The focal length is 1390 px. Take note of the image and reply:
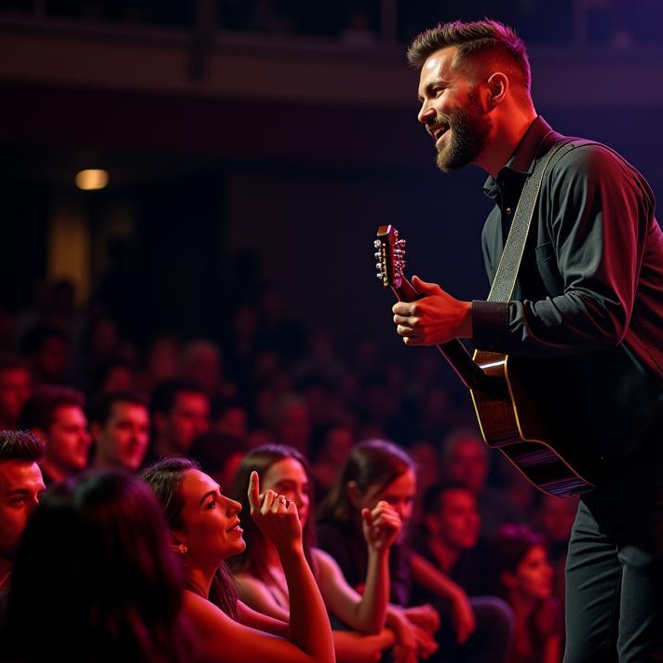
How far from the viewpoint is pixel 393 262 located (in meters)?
2.64

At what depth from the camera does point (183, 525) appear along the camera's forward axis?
2967 mm

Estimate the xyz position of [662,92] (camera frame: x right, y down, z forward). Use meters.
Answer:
(2.47, -1.79, 10.37)

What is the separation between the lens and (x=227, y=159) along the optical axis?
10309 mm

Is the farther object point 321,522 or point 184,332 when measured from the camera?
point 184,332

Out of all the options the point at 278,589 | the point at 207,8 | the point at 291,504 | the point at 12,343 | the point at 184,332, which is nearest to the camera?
the point at 291,504

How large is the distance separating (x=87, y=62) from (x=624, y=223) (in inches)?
302

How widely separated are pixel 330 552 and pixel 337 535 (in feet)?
0.21

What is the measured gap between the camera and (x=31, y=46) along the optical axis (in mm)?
9425

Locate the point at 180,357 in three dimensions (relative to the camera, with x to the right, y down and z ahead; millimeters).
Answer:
(-946, 160, 8713)

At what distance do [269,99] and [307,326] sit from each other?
90.8 inches

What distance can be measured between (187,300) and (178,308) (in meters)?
0.13

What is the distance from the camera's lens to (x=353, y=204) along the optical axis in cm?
1203

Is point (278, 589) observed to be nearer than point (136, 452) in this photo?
Yes

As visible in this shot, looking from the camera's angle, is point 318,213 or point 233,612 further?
point 318,213

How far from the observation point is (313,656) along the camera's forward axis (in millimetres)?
2871

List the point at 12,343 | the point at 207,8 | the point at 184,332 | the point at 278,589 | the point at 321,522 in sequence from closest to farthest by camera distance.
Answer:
the point at 278,589 < the point at 321,522 < the point at 12,343 < the point at 207,8 < the point at 184,332

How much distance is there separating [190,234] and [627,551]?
9711mm

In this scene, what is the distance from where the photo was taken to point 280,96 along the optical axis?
1023cm

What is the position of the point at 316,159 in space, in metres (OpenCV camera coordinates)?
(-0.11, -1.28, 10.39)

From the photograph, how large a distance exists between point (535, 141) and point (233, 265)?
8269 millimetres

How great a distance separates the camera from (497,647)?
4.79 meters

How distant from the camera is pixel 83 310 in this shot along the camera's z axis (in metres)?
11.2
